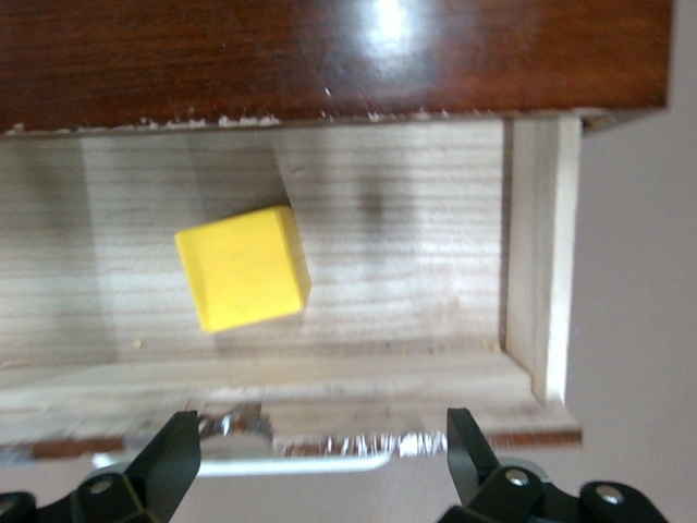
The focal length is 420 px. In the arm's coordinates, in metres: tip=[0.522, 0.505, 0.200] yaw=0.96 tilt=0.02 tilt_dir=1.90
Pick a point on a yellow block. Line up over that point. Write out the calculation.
Yellow block: pixel (242, 269)
Going straight down, the gripper lands at: (328, 359)
Error right in the picture ≈ -0.037 m
Error up in the picture ≈ 0.055 m
Picture right, in the arm's axes = (cos(yaw), sin(yaw)) = (cos(0.96), sin(0.96)) = (0.574, 0.819)
Picture up, in the arm's axes = (-sin(yaw), cos(yaw)) = (-0.819, 0.574)
Move = error right * picture right + error up * picture up = -0.037 * (0.574, 0.819) + 0.055 * (-0.819, 0.574) = (-0.066, 0.001) m
Target = tip + move = (0.522, 0.505) + (-0.066, 0.001) = (0.456, 0.506) m
Distance to move = sqrt((-0.066)^2 + 0.001^2) = 0.066 m
Lined up to begin with (within 0.02 m)? 0.066 >= 0.02, so no
